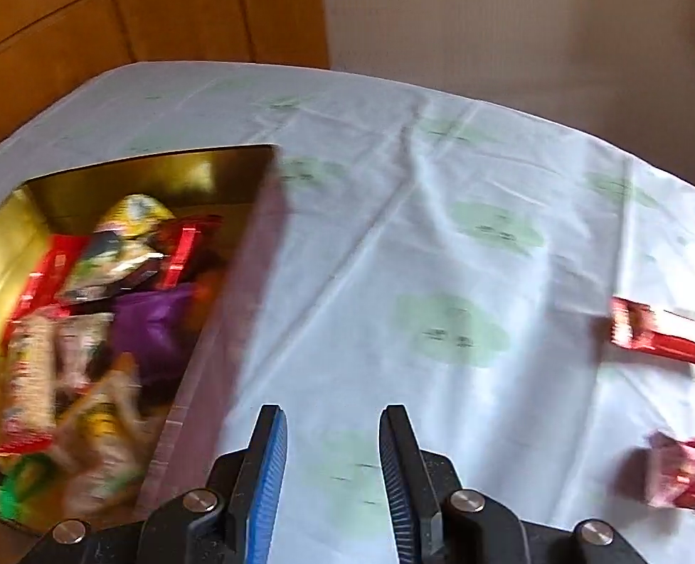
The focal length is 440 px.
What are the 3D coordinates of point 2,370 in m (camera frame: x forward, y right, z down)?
(0.225, -0.233, 0.058)

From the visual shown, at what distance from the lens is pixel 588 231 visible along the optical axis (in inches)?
11.48

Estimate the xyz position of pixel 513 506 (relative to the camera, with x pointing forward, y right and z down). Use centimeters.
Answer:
(17.2, 7.7, 10.2)

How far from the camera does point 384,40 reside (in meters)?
1.358

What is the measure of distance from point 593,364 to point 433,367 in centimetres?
9.5

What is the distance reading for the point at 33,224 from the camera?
35.2cm

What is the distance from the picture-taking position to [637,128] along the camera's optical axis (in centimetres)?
106.2

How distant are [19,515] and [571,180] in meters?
0.465

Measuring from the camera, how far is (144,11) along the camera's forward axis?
0.825 m

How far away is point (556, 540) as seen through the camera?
66 mm

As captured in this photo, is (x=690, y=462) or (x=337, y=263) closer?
(x=690, y=462)

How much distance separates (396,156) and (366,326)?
178mm

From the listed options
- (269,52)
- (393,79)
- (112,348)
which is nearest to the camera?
(112,348)

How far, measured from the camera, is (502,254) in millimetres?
278

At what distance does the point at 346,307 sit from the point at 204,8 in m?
1.109

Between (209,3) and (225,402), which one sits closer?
(225,402)

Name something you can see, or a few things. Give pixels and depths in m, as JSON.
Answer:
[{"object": "flat red wrapped bar", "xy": [662, 342], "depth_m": 0.210}]

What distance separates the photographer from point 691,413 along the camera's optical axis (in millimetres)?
189
